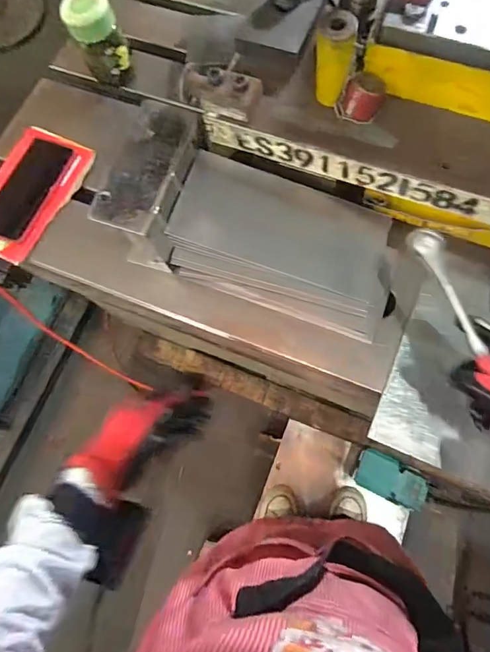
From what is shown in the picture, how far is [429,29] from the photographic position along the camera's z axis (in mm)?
406

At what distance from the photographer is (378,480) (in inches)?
47.56

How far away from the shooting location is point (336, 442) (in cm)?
133.8

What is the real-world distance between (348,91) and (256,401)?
950 mm

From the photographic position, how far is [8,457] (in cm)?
156.4

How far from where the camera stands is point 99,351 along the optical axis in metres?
1.77

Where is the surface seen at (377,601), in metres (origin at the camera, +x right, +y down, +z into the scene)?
(0.120, 0.243, 0.420)

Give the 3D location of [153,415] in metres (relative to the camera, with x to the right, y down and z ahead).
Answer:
(-0.086, 0.084, 0.456)

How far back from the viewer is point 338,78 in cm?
45.3

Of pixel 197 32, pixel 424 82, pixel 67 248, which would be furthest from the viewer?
pixel 67 248

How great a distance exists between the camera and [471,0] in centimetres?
40.8

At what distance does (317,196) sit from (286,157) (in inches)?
2.98

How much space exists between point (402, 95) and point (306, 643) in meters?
0.49

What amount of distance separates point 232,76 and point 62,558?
1.607 feet

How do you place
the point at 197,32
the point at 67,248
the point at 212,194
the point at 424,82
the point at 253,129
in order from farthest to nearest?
the point at 67,248
the point at 197,32
the point at 212,194
the point at 253,129
the point at 424,82

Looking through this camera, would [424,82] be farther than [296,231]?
No

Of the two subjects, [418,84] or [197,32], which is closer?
[418,84]

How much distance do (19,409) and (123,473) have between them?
1.23 m

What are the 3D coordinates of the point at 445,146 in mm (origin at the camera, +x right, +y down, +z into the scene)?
(223, -200, 464)

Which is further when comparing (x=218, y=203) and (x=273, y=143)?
(x=218, y=203)

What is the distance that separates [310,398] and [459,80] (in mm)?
987

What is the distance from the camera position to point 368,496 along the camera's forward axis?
1347mm

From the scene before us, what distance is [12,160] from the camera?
0.67 m
